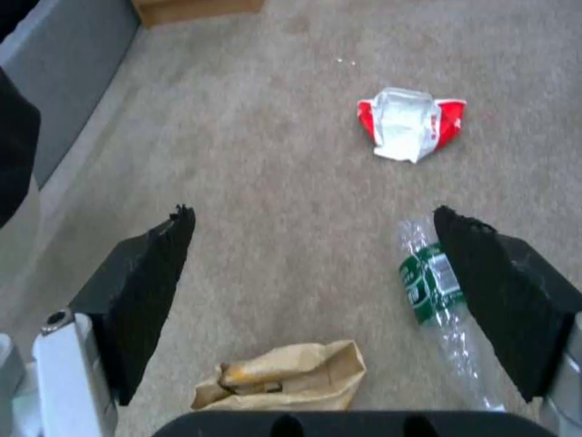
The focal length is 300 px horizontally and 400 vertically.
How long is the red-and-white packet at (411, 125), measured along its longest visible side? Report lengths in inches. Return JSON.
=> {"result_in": 5.6}
